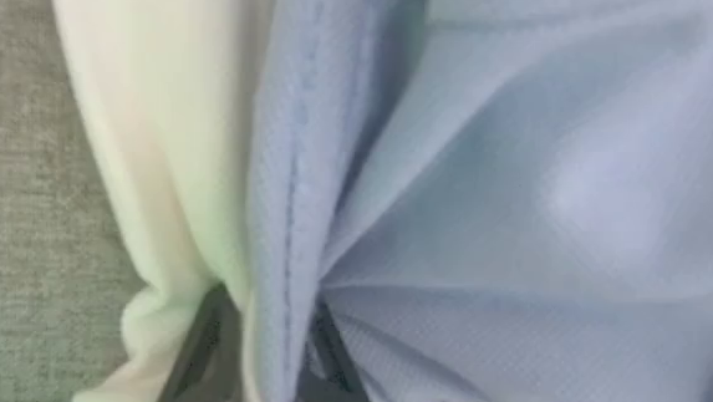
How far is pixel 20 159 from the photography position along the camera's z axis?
0.279 feet

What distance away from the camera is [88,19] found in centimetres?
8.5

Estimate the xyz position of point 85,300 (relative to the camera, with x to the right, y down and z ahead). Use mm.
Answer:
(-42, 15, 88)

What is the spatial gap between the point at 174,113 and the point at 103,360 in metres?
0.04

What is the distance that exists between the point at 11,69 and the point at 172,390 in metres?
0.05

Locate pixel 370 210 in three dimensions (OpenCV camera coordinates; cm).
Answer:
(0.2, 0.1, 9.0)

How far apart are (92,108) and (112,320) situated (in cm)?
3.3

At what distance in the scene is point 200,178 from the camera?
90 millimetres

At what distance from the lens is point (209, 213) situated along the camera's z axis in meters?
0.09

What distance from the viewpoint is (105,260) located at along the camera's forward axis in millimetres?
89

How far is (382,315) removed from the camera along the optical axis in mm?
94

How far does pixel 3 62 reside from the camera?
3.31 inches

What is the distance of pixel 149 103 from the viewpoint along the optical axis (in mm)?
88

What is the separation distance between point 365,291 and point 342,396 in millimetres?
19

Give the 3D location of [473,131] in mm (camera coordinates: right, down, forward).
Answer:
(16, -10, 91)

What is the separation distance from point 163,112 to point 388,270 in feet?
0.14

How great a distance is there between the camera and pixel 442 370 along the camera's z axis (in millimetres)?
98

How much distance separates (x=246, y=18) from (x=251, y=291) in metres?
0.04
